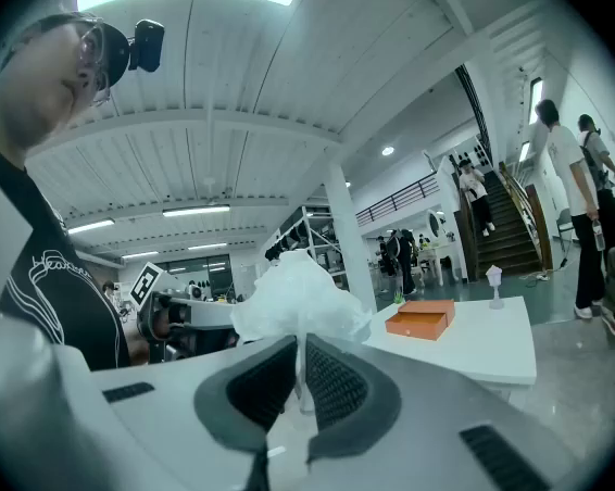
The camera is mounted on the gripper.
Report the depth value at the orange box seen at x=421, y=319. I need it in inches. 24.1 inches
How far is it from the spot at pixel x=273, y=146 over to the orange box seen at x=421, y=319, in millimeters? 2424 millimeters
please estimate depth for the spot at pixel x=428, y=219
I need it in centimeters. 332.4 centimeters
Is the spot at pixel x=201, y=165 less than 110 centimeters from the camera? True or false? False
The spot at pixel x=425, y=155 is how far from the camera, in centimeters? 577.1 centimeters
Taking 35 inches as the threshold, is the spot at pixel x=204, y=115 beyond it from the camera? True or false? True
